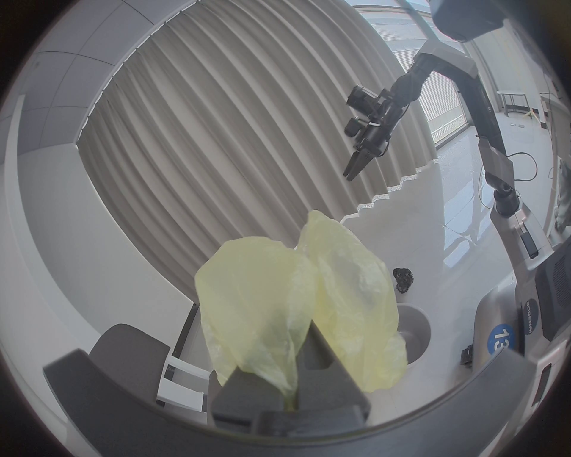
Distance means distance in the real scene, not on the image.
The spot at pixel (331, 207) and the spot at pixel (252, 124) sit about 0.99 m from each other.
The camera's distance to the spot at pixel (331, 207) comes out to 1.40 m.
The vector from the spot at pixel (371, 229) to the spot at pixel (391, 148) has a length of 0.86 m.
The spot at pixel (198, 185) and the spot at pixel (206, 132) are 0.46 m apart.
From the viewpoint of this photo, the spot at pixel (198, 185) is 1.21 m away.
In this image, the depth of the spot at pixel (391, 148) is roughly 1.20 m.
Looking through the camera, the spot at pixel (206, 132) is about 1.09 m away.
Measured from the camera, the spot at pixel (252, 124) is 1.05 m away.
